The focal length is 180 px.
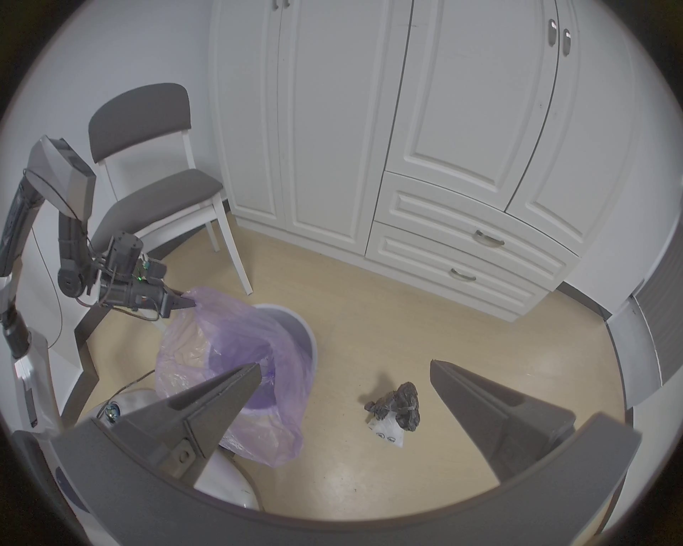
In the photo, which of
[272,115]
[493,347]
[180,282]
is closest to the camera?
[272,115]

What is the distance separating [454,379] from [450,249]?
644 mm

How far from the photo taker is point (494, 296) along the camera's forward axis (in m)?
0.64

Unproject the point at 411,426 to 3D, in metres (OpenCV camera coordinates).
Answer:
(0.152, 0.332, 0.317)

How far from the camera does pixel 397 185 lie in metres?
0.53

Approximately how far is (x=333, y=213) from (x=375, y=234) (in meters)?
0.18

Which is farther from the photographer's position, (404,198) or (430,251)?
(430,251)

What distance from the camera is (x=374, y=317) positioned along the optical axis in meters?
0.68

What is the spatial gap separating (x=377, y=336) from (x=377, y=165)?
565 mm

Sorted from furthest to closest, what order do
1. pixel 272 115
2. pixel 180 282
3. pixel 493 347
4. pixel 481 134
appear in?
pixel 180 282, pixel 493 347, pixel 272 115, pixel 481 134

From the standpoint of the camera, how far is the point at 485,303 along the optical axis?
0.68 meters

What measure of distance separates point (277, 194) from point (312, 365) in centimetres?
69.9

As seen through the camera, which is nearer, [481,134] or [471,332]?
[481,134]

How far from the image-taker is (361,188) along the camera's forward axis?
1.939 ft

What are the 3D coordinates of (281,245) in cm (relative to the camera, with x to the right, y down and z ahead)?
(-30.9, -14.6, 92.2)

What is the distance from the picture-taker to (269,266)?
814mm

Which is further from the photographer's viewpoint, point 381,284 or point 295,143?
point 381,284

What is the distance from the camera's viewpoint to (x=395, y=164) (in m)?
0.49

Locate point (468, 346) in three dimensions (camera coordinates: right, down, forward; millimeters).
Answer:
(498, 284, 607)

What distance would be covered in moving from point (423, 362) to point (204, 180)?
0.89 m

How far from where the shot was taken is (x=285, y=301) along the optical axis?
0.69m

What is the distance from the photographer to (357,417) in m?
0.43

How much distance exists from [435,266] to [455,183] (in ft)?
1.06
